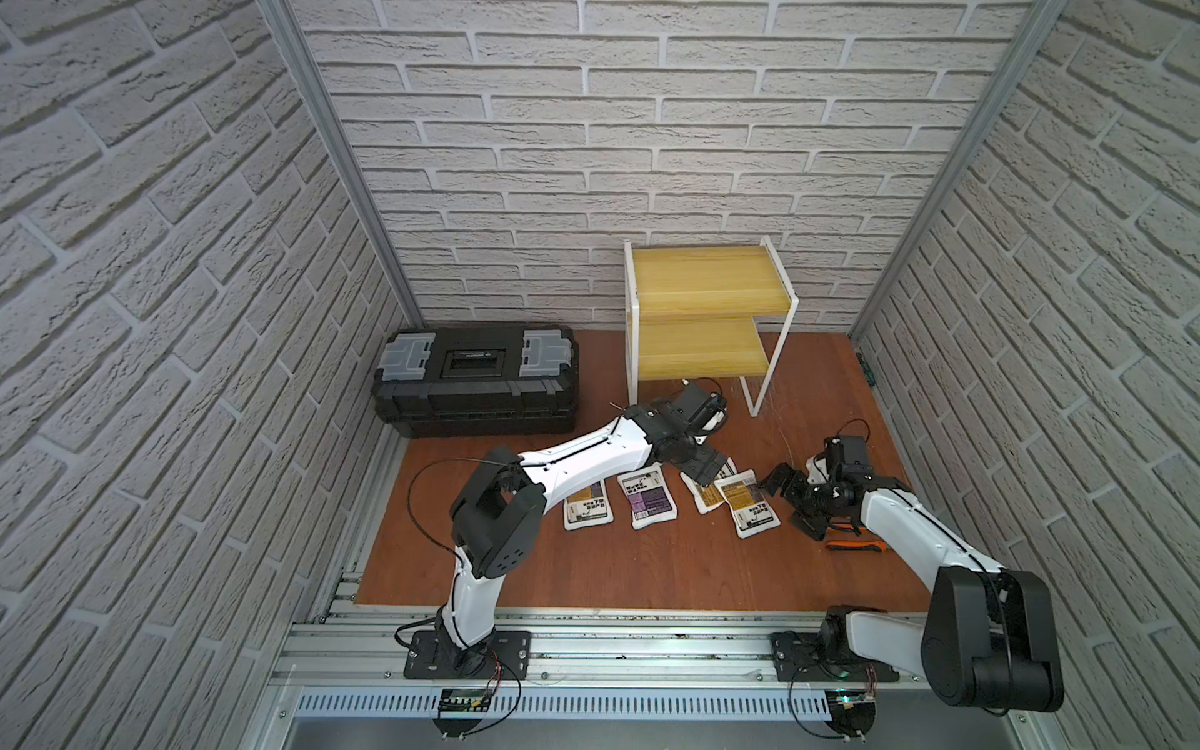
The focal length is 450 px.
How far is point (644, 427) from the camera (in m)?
0.62
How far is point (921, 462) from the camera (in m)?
1.00
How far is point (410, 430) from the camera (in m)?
0.99
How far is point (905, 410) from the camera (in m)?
1.06
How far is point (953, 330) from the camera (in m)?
0.91
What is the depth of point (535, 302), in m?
1.19
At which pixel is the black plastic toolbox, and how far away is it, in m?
(429, 380), 0.904 m
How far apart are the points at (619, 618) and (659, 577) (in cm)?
10.1
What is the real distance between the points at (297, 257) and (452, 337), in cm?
30.1
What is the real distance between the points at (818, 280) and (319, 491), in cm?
118.8
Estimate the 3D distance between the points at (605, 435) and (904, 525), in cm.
37.9
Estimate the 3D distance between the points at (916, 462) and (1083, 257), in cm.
51.8
